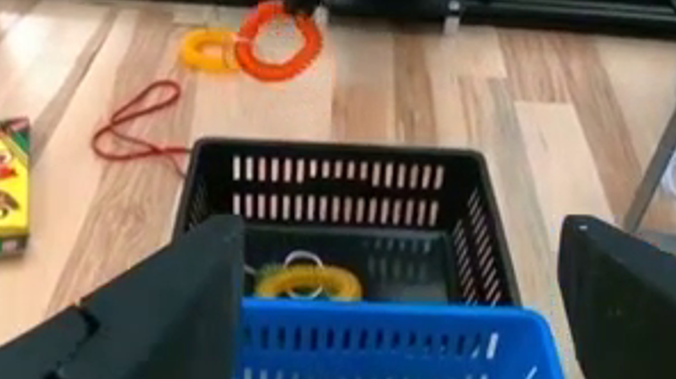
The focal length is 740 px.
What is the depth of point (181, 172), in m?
0.455
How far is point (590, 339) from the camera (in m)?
0.094
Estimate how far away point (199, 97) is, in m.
0.517
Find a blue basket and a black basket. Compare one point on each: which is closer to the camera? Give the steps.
Blue basket: pixel (327, 352), depth ≈ 32.3 cm
Black basket: pixel (380, 206), depth ≈ 41.5 cm
Depths: 32.3 < 41.5
Answer: blue basket
